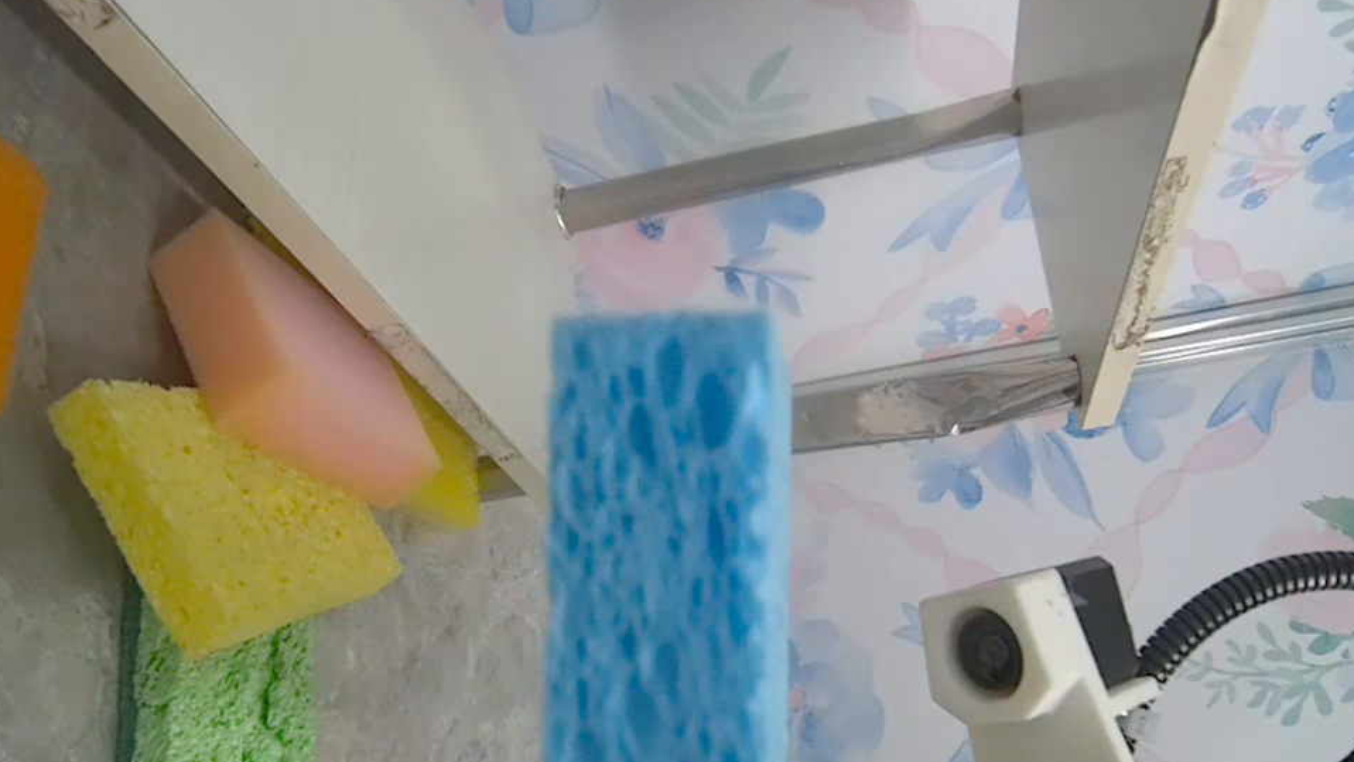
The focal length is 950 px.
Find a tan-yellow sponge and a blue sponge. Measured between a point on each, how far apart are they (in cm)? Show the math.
Tan-yellow sponge: at (245, 539), depth ≈ 28.8 cm
Blue sponge: at (669, 392), depth ≈ 6.8 cm
Difference in the image plane ≈ 13.0 cm
Depth difference = 28.8 - 6.8 = 22.0 cm
Distance = sqrt(difference in the image plane^2 + depth difference^2) = sqrt(13.0^2 + 22.0^2) = 25.6 cm
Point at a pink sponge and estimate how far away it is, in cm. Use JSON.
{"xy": [301, 386], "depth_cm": 31.3}
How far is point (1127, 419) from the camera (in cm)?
88.1
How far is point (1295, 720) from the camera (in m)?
0.742
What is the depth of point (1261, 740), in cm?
74.3
